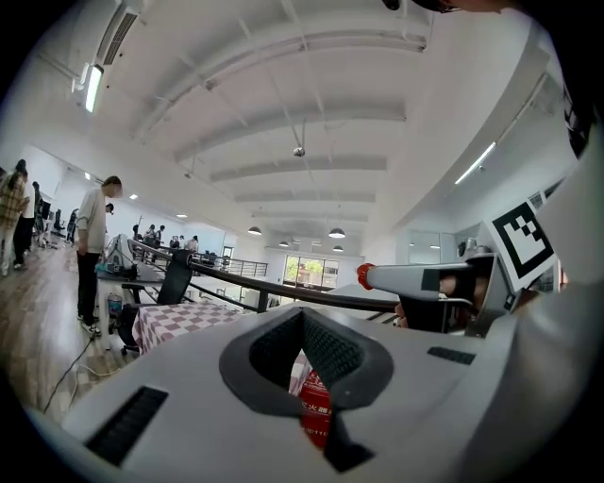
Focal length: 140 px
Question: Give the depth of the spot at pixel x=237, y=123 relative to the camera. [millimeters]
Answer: 2303 millimeters

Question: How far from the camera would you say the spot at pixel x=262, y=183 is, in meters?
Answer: 4.626 meters

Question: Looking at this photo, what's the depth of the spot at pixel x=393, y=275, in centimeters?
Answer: 12.0 centimeters

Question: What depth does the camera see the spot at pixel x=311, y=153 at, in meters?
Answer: 3.167 meters

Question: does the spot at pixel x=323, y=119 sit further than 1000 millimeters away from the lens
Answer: Yes

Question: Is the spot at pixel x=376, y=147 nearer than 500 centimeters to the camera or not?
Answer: Yes

